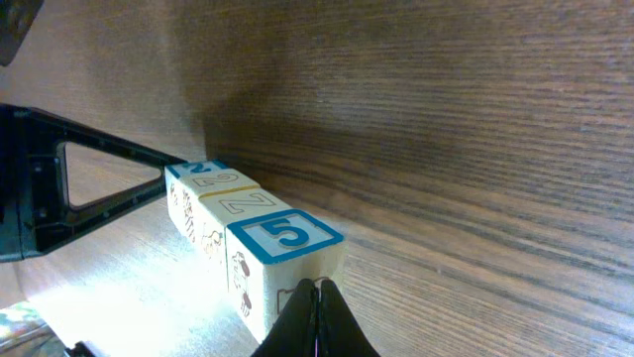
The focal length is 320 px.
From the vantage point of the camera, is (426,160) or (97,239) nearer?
(426,160)

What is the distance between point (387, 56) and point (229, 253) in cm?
9.0

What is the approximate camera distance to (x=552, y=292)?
0.10 m

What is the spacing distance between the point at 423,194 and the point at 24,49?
1.478 feet

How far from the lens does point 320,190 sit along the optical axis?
151mm

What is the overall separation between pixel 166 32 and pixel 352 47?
5.10 inches

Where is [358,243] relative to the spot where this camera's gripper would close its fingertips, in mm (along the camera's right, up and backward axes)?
(20, 5, -50)

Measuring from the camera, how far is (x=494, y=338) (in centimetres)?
11.8

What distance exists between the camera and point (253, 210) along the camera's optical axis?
0.400ft

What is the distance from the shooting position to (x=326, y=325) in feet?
0.22

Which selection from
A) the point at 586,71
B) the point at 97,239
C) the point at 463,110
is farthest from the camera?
the point at 97,239

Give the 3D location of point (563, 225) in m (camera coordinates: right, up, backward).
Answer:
(0.077, -0.015, -0.098)

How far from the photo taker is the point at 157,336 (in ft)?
1.01

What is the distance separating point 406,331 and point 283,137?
0.10 meters

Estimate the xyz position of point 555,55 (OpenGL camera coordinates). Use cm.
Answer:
(6.9, 3.5, -9.1)

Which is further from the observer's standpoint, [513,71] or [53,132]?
[53,132]

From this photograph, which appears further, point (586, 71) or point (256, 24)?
point (256, 24)

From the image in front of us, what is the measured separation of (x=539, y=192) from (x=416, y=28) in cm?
6.8

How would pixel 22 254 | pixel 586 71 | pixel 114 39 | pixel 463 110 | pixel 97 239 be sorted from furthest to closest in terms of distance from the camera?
pixel 97 239, pixel 114 39, pixel 22 254, pixel 463 110, pixel 586 71

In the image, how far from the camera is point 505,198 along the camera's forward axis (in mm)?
106

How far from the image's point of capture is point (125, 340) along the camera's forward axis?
0.36m

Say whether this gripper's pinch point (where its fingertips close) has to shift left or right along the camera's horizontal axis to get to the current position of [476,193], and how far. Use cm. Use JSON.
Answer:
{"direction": "right", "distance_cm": 5.7}

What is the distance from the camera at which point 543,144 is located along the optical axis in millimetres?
97

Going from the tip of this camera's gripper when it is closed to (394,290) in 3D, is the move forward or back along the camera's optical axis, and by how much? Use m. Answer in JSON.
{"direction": "forward", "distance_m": 0.044}

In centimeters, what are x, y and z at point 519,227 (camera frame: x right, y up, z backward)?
(6.8, -1.7, -10.5)

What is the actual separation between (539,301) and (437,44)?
9.3 cm

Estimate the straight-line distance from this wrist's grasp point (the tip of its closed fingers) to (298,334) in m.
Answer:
0.03
